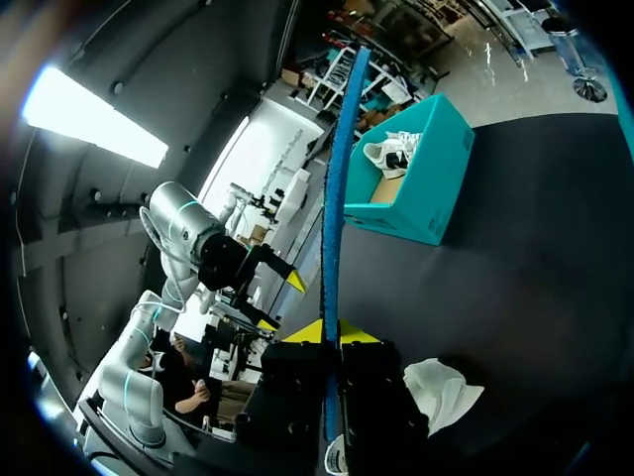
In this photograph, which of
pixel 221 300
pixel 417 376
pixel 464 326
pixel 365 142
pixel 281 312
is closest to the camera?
pixel 417 376

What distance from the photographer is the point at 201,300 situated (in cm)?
159.5

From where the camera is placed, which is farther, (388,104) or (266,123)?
(266,123)

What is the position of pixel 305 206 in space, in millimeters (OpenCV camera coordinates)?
(-220, -301, 1656)

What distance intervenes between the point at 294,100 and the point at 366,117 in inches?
80.13

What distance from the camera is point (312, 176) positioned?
6.896 ft

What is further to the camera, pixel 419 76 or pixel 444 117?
pixel 419 76

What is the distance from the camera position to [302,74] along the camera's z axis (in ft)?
10.743

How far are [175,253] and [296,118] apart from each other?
4.896 m

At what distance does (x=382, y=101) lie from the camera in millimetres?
2961

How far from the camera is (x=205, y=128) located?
3.511 meters

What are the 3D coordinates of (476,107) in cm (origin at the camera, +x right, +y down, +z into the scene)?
(141.9, -134.3, 134.5)

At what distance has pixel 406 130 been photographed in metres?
0.496

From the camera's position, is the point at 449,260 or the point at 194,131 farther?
the point at 194,131

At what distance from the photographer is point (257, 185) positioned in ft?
13.920

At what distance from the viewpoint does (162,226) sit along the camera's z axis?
312mm

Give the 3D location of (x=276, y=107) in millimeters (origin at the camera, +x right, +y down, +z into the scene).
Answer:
(-1321, -3220, 4030)

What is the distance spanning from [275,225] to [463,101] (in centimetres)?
397.2

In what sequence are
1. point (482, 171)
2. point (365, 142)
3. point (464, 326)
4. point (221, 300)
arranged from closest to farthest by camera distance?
point (464, 326), point (482, 171), point (365, 142), point (221, 300)

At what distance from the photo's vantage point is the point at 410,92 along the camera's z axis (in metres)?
2.385

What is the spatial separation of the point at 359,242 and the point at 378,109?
3.512m

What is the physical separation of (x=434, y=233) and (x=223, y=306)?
208.2 cm

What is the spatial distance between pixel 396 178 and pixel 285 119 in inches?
182.30
